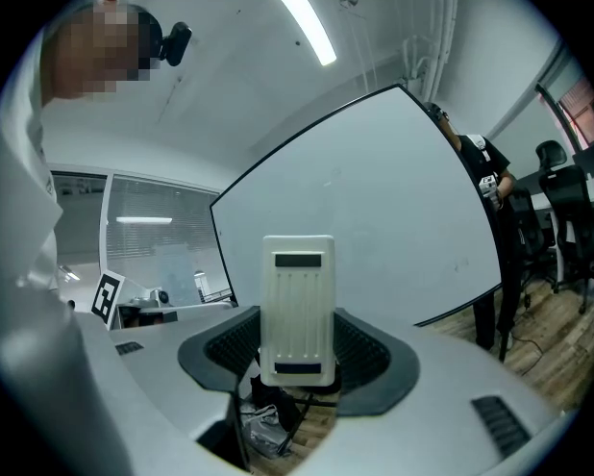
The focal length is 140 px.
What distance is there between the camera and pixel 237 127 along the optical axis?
213.1 cm

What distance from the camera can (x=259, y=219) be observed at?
0.660 metres

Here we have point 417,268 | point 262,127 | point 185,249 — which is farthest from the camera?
point 262,127

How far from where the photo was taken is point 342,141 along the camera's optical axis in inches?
19.16

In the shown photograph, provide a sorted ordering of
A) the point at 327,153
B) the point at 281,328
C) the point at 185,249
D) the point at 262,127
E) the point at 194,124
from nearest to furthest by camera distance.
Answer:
the point at 281,328
the point at 327,153
the point at 185,249
the point at 194,124
the point at 262,127

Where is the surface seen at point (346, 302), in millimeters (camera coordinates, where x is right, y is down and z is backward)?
(180, 235, -487)

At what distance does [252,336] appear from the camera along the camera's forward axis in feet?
0.254

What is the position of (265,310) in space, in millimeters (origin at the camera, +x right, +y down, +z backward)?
(-21, 48, -90)

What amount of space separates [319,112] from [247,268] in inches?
110.81

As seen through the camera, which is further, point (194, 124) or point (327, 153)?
point (194, 124)

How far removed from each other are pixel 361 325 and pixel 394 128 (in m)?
0.645

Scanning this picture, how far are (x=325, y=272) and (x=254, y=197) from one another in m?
0.656

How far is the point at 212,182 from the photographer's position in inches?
68.34

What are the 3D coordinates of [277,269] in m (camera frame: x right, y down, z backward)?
(-0.014, 0.022, -0.099)

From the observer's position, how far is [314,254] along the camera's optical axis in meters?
0.103

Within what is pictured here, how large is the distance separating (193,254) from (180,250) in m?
0.142

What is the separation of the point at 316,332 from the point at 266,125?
3173 millimetres

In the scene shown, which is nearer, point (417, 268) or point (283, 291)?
point (283, 291)

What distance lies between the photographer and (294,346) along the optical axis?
0.078m

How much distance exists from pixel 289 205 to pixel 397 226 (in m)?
0.409

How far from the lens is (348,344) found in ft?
0.226

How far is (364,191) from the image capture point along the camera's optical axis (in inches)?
18.15
